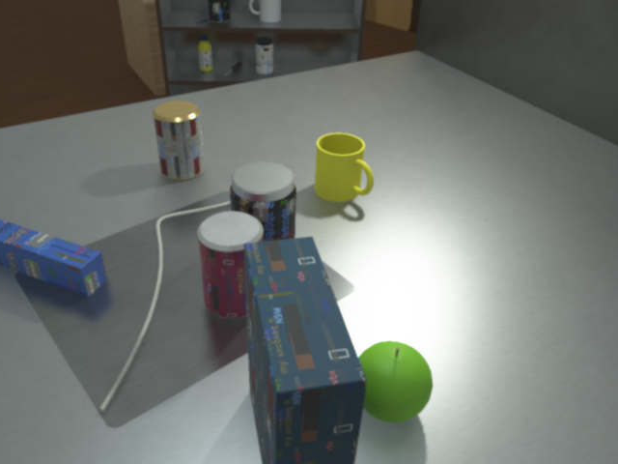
A string stretched from the mug near (341, 168) to the jar near (266, 197) would measure 7.7 inches.
The estimated depth of the spot at pixel (17, 393) from the camera is 22.7 inches.
Seen from the camera, the box near (38, 254) lies at a depth of 27.0 inches.
The distance separating the spot at pixel (245, 407) and the box near (38, 254) is roughly 12.9 inches.
The distance from the camera to the spot at pixel (124, 370) is 23.6 inches.
